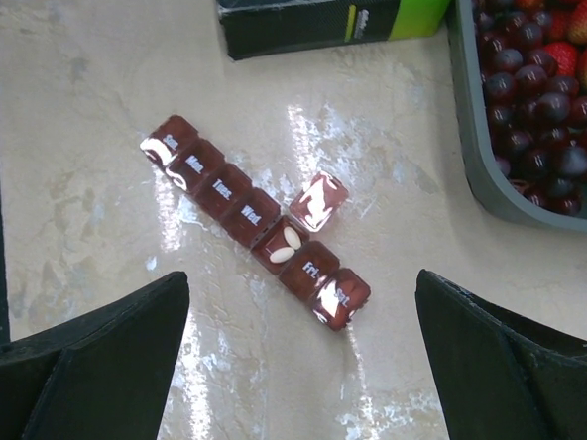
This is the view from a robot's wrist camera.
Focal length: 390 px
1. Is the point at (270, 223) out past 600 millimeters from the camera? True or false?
False.
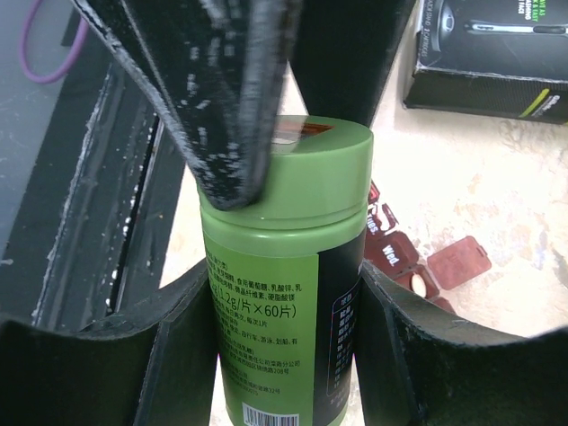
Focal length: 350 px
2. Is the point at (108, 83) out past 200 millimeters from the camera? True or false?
True.
